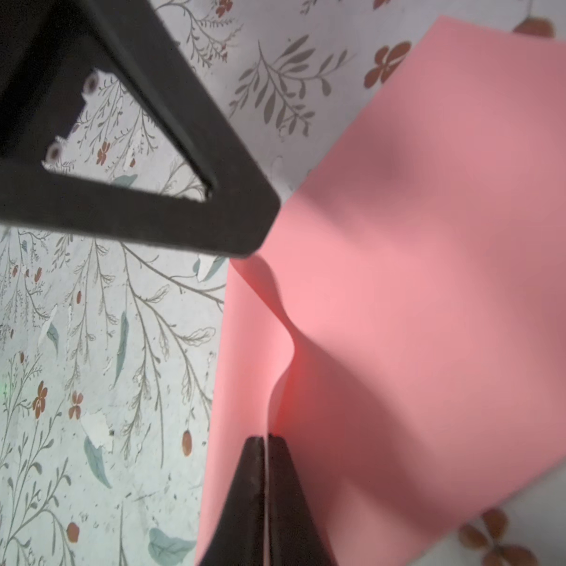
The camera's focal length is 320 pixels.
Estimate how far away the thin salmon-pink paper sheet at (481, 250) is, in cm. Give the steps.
Physical size ≈ 12.0 cm
Opposite edges: (450, 529), (506, 34)
Size in pixels = √((506 − 450)² + (529 − 34)²) = 498 px
Depth = focal length × physical size / size in pixels = 320 × 12.0 / 498 = 7.7 cm
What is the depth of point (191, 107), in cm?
6.5
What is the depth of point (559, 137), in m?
0.074
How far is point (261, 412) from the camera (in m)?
0.105
